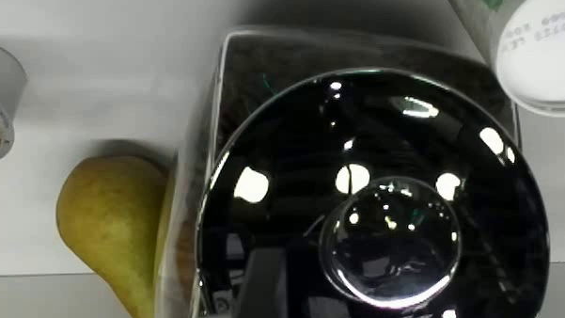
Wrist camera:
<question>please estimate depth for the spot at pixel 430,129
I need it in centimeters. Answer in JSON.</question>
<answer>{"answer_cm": 25.0}</answer>
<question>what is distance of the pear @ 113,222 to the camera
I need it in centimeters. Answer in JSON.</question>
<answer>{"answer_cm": 37.7}</answer>
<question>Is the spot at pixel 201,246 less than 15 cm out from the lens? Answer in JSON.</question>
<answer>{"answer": false}</answer>
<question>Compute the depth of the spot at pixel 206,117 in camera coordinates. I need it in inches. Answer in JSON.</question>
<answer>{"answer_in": 11.4}</answer>
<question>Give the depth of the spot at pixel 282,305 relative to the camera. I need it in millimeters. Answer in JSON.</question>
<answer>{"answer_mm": 137}</answer>
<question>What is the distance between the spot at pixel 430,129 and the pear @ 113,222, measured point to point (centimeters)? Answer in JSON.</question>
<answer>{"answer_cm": 19.7}</answer>
